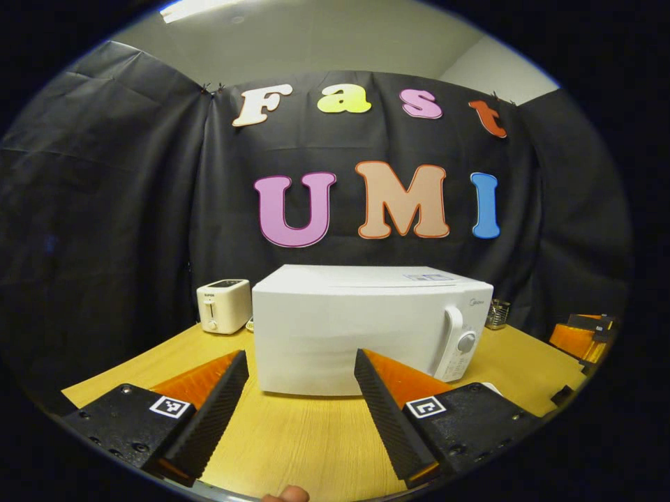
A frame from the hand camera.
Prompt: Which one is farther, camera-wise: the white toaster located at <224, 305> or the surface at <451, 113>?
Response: The surface at <451, 113>

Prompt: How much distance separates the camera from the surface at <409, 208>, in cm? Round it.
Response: About 73 centimeters

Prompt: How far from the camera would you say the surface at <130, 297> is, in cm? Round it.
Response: About 46 centimeters

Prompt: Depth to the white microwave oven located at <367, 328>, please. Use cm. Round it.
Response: About 30 centimeters

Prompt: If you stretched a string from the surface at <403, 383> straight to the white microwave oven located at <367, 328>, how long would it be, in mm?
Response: About 205 millimeters

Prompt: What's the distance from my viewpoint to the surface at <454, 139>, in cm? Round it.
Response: About 72 centimeters

